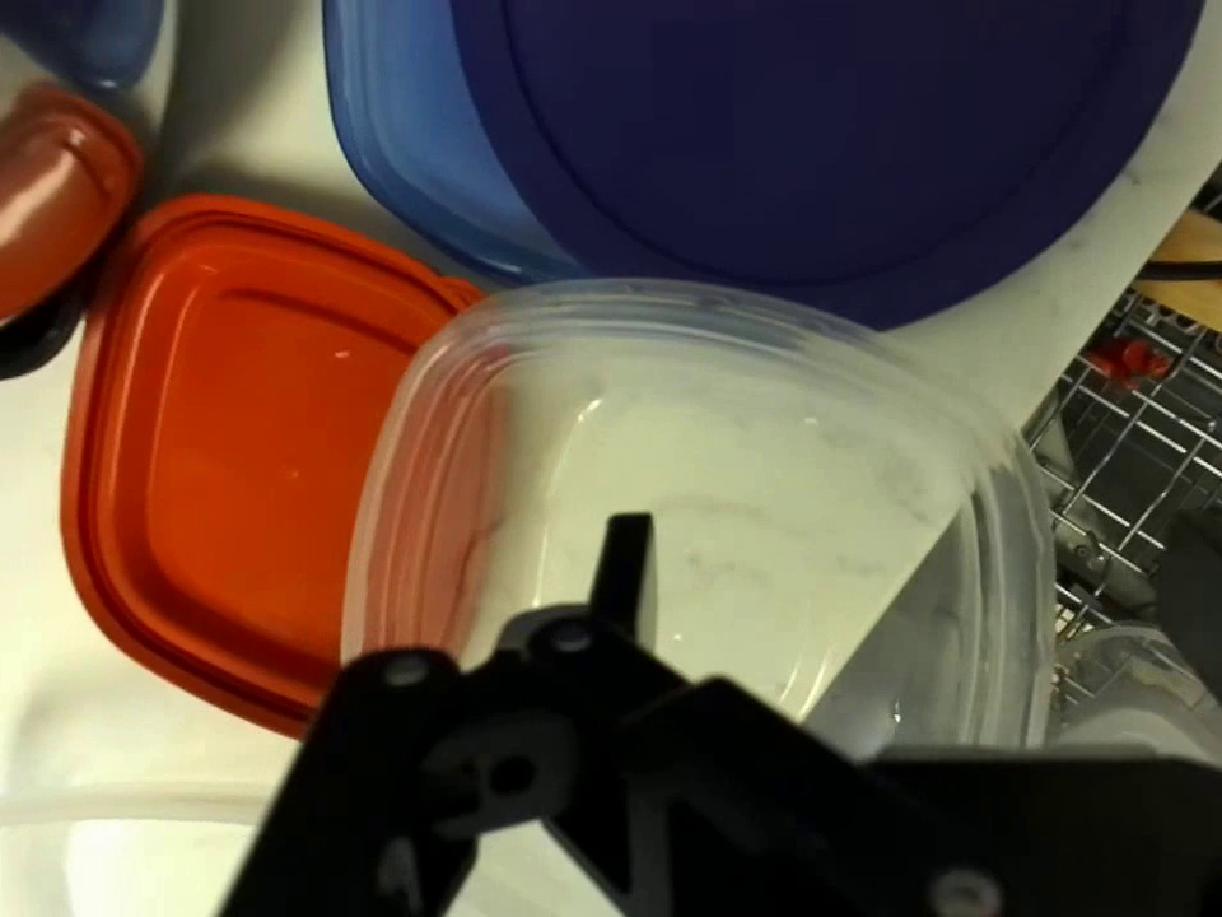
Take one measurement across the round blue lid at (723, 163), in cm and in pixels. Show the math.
Physical span ≈ 16.1 cm
Edge pixels: (502, 163), (1123, 163)
Apparent span = 1123 - 502 = 621 px
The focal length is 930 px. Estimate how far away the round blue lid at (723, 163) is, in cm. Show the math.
Depth = focal length * physical span / apparent span = 930 * 16.1 / 621 = 24.1 cm
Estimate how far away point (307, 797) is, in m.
0.09
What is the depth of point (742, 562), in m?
0.27
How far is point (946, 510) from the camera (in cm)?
25.5
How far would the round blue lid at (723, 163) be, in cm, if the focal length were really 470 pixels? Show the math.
Depth = focal length * physical span / apparent span = 470 * 16.1 / 621 = 12.2 cm
